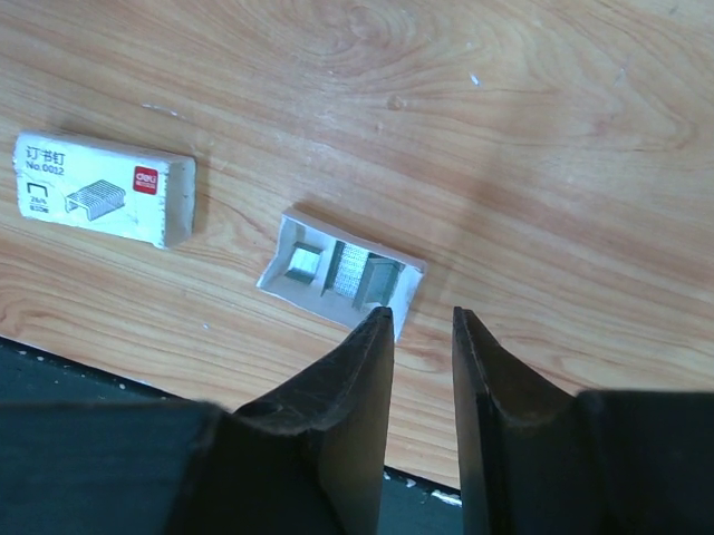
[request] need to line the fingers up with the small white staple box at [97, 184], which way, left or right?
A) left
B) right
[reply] A)
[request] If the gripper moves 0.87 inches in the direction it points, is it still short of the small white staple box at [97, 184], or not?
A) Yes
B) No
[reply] A)
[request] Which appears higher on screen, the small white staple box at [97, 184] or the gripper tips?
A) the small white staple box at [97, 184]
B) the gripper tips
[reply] A)
